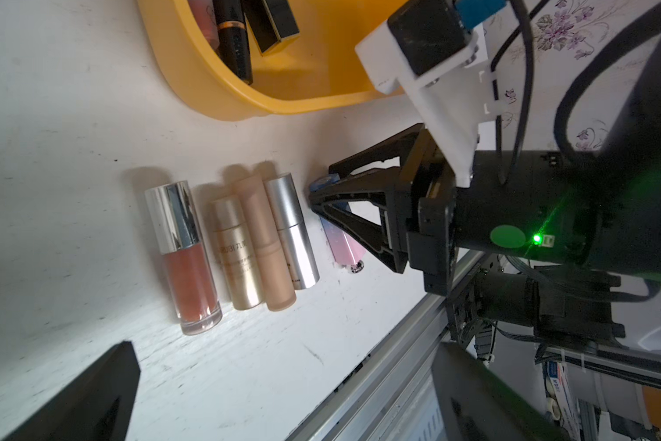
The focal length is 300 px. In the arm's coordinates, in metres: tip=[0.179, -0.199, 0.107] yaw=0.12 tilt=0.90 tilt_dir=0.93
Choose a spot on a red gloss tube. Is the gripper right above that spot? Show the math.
Red gloss tube: at (187, 259)
Going straight down, the gripper lands at: (195, 310)
Gap right in the picture ≈ -0.006 m
Gap up in the picture ≈ 0.025 m
Picture right, in the arm's axes = (cos(yaw), sin(yaw)) = (cos(0.12), sin(0.12)) = (0.993, 0.120)
Picture up, in the arm's axes = (-sin(yaw), cos(yaw)) = (-0.120, 0.993)
Move = gap right · picture right + gap up · picture up = -0.006 · (0.993, 0.120) + 0.025 · (-0.120, 0.993) = (-0.009, 0.024) m
New position = tip + move = (0.179, -0.199) + (-0.009, 0.024) = (0.170, -0.175) m
Distance to move = √((-0.009)² + 0.024²) = 0.026 m
Lined up (within 0.02 m)? 0.026 ≥ 0.02, so no
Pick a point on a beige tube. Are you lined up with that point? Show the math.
Beige tube: at (266, 246)
Going straight down, the gripper lands at: (195, 310)
Gap right in the picture ≈ 0.045 m
Gap up in the picture ≈ 0.030 m
Picture right, in the arm's axes = (cos(yaw), sin(yaw)) = (cos(0.12), sin(0.12)) = (0.993, 0.120)
Picture up, in the arm's axes = (-sin(yaw), cos(yaw)) = (-0.120, 0.993)
Move = gap right · picture right + gap up · picture up = 0.045 · (0.993, 0.120) + 0.030 · (-0.120, 0.993) = (0.041, 0.035) m
New position = tip + move = (0.179, -0.199) + (0.041, 0.035) = (0.220, -0.164) m
Distance to move = √(0.041² + 0.035²) = 0.054 m
Lined up (within 0.02 m)? 0.054 ≥ 0.02, so no
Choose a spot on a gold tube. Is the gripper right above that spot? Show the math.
Gold tube: at (235, 259)
Going straight down, the gripper lands at: (195, 310)
Gap right in the picture ≈ 0.024 m
Gap up in the picture ≈ 0.023 m
Picture right, in the arm's axes = (cos(yaw), sin(yaw)) = (cos(0.12), sin(0.12)) = (0.993, 0.120)
Picture up, in the arm's axes = (-sin(yaw), cos(yaw)) = (-0.120, 0.993)
Move = gap right · picture right + gap up · picture up = 0.024 · (0.993, 0.120) + 0.023 · (-0.120, 0.993) = (0.021, 0.026) m
New position = tip + move = (0.179, -0.199) + (0.021, 0.026) = (0.200, -0.173) m
Distance to move = √(0.021² + 0.026²) = 0.033 m
Lined up (within 0.02 m)? 0.033 ≥ 0.02, so no
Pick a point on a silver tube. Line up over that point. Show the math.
Silver tube: at (292, 232)
Going straight down, the gripper lands at: (195, 310)
Gap right in the picture ≈ 0.064 m
Gap up in the picture ≈ 0.038 m
Picture right, in the arm's axes = (cos(yaw), sin(yaw)) = (cos(0.12), sin(0.12)) = (0.993, 0.120)
Picture up, in the arm's axes = (-sin(yaw), cos(yaw)) = (-0.120, 0.993)
Move = gap right · picture right + gap up · picture up = 0.064 · (0.993, 0.120) + 0.038 · (-0.120, 0.993) = (0.059, 0.045) m
New position = tip + move = (0.179, -0.199) + (0.059, 0.045) = (0.238, -0.154) m
Distance to move = √(0.059² + 0.045²) = 0.074 m
Lined up before the move (within 0.02 m)? 0.074 ≥ 0.02, so no
